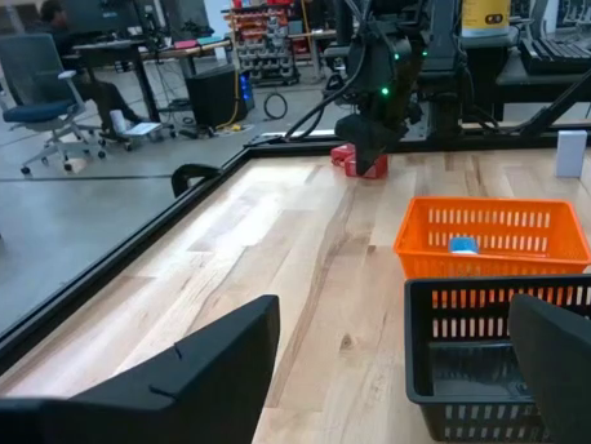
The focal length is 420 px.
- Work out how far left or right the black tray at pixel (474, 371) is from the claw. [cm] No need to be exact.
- right by 7 cm
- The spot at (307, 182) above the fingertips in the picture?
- yes
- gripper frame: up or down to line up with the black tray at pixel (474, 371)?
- down
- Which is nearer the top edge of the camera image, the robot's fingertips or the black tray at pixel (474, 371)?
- the robot's fingertips
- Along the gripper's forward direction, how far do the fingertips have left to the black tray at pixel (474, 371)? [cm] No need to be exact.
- 15 cm
